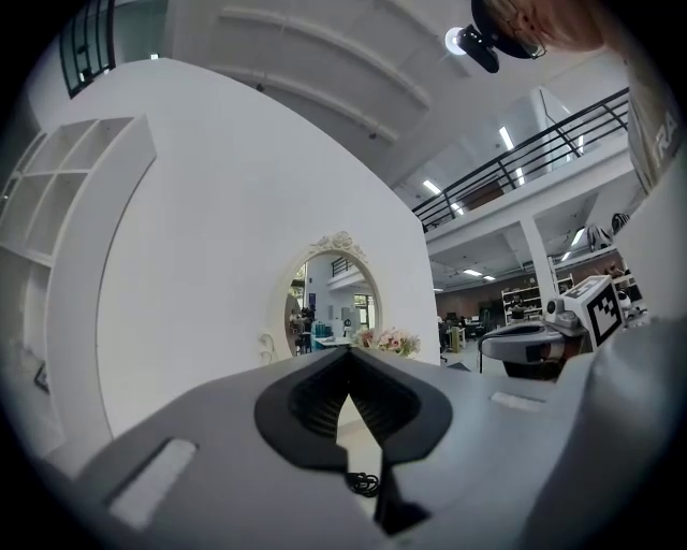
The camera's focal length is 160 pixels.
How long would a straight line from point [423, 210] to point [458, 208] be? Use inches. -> approx 57.2in
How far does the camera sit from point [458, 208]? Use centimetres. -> 235.4cm, roughly.
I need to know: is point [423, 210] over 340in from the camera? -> no
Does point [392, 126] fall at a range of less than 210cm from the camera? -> no
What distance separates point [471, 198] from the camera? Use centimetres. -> Close to 242.5cm.
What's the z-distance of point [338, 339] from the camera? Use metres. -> Maybe 0.662m.
